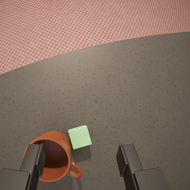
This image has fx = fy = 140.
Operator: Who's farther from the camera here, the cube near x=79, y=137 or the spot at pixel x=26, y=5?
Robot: spot at pixel x=26, y=5
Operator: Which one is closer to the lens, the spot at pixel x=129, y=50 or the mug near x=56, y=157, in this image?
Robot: mug near x=56, y=157
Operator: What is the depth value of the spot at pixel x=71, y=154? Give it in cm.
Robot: 31.4
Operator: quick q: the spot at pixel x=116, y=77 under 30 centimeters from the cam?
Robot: no
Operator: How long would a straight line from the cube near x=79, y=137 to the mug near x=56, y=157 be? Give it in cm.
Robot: 8.4
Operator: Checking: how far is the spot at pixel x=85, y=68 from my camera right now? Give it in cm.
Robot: 34.9
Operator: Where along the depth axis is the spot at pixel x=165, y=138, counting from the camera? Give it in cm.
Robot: 35.7
